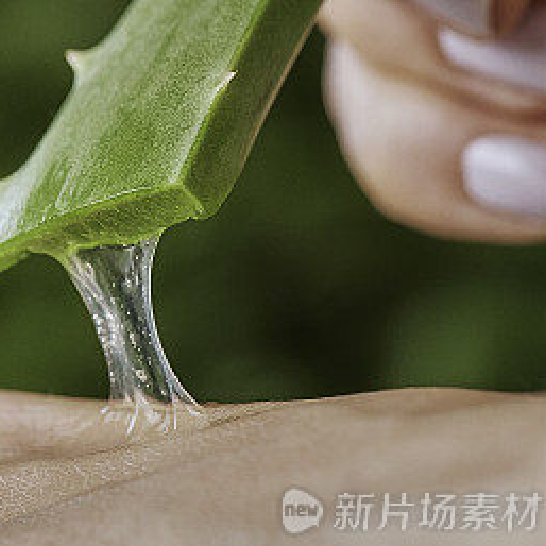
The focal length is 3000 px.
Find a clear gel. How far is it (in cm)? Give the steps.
Pixel: (130, 332)
Endpoints: (100, 247), (166, 425)
Apparent span = sqrt((166 - 100)**2 + (425 - 247)**2) = 190 px
Real span ~ 1.8 cm
Depth = focal length * real span / apparent span = 3000 * 1.8 / 190 = 28.4 cm
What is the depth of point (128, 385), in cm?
28.7
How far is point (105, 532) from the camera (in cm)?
23.6
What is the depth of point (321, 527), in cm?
22.7
